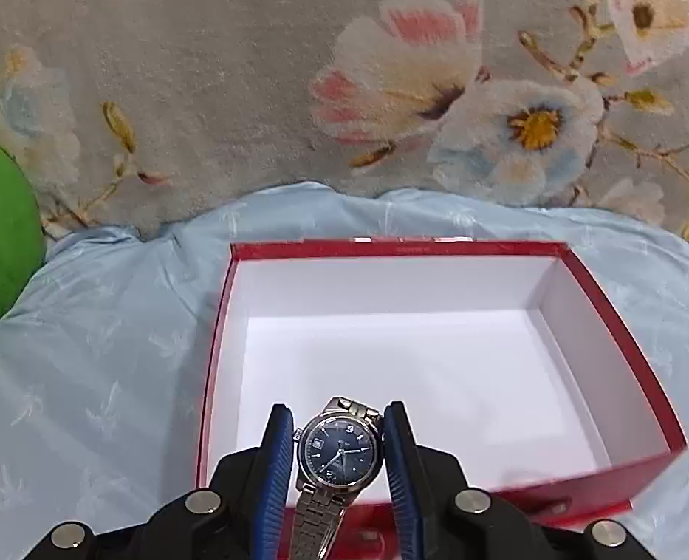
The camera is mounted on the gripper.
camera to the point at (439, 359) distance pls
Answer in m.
About 0.418 meters.

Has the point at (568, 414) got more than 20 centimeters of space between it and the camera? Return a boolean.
True

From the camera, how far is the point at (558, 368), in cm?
About 41.0 centimeters.

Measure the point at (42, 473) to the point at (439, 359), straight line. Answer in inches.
About 14.7 inches.

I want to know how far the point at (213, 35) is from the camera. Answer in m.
About 0.384 meters.

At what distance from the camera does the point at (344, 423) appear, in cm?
About 12.2 centimeters.

